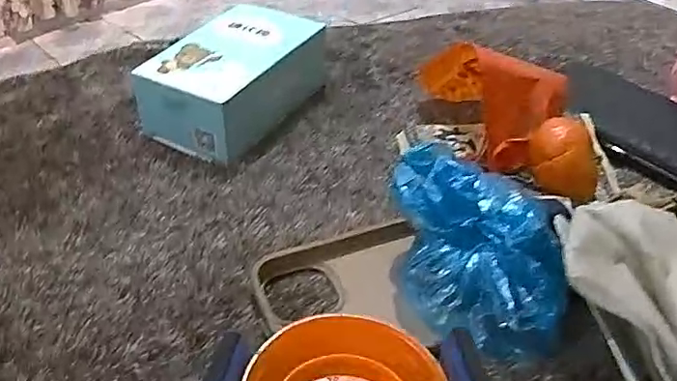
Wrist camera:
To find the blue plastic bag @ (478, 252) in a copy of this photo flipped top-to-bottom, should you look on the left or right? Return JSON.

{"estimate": "right"}

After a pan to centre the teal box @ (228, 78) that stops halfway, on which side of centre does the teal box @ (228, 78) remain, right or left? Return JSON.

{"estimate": "left"}

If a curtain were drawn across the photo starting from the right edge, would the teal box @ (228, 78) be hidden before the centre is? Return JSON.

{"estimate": "no"}

